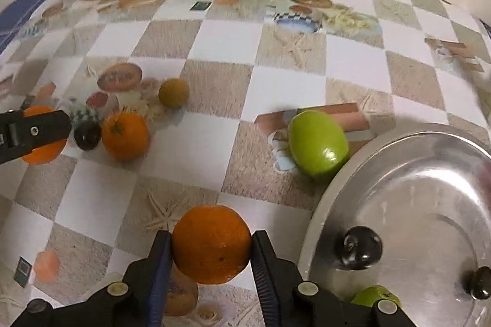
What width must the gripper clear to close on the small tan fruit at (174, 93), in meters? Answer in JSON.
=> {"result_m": 0.026}
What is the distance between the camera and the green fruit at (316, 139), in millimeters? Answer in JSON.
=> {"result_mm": 163}
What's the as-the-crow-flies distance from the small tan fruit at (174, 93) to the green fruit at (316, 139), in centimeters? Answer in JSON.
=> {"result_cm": 11.8}
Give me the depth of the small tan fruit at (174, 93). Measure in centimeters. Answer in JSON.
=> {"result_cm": 21.5}
